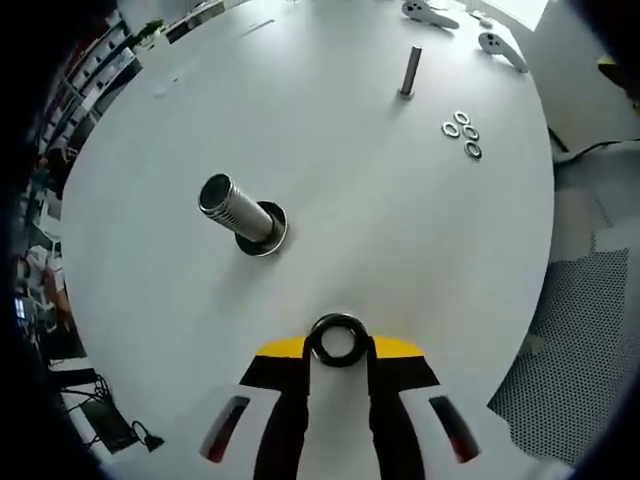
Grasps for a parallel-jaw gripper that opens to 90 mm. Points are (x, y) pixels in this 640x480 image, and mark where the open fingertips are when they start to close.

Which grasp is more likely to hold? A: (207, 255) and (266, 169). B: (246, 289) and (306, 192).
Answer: A

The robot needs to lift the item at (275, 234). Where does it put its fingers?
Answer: [[218, 238], [273, 198]]

